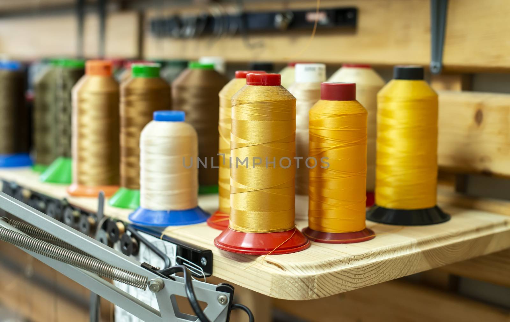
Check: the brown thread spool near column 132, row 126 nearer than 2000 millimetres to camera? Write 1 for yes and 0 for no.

1

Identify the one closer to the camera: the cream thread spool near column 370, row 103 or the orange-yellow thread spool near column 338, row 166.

The orange-yellow thread spool is the nearer one.

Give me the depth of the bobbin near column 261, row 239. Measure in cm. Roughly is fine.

Roughly 78 centimetres.

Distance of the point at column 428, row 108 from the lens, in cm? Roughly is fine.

Estimated at 88 centimetres.

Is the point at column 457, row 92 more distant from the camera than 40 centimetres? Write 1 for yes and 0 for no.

1

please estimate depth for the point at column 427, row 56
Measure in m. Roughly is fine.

1.03 metres, roughly.

